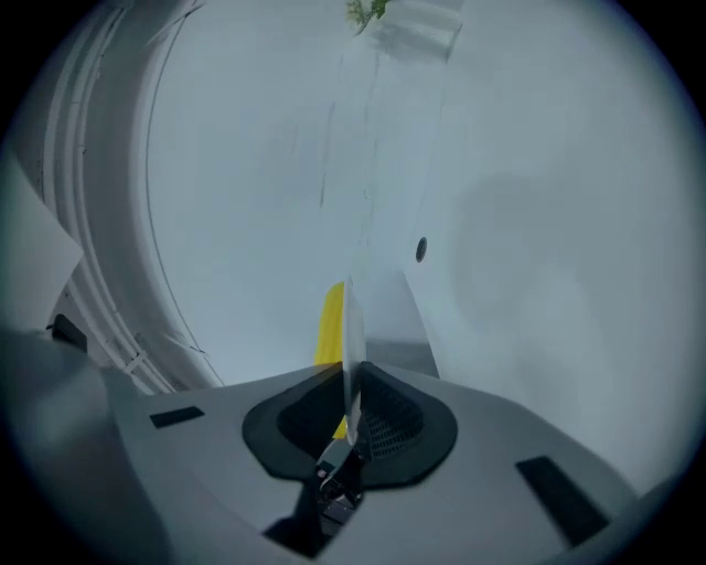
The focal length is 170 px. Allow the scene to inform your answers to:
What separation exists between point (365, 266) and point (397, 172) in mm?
332

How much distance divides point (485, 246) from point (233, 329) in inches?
48.25

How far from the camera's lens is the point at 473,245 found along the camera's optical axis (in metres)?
0.22

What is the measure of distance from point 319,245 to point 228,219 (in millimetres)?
411

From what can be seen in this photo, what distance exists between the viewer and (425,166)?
0.43m

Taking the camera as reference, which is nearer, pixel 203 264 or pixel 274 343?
pixel 203 264

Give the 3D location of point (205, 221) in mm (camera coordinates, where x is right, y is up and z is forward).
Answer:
(-665, 274, 587)

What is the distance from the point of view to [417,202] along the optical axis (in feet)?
1.58

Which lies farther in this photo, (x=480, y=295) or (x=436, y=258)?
(x=436, y=258)

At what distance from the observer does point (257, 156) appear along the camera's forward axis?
1.496 feet

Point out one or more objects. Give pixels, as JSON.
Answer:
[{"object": "plate", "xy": [350, 319]}, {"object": "corn", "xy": [328, 326]}]

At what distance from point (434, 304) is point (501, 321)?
6.81 inches

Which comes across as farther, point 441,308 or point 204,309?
point 204,309

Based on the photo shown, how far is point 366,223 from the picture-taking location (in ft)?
1.75

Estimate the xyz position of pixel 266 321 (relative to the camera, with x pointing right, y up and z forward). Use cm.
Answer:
(-45.9, -21.2, 81.7)

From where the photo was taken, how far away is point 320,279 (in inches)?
25.83

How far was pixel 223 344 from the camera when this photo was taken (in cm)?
102.0

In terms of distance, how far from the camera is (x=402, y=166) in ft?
1.44
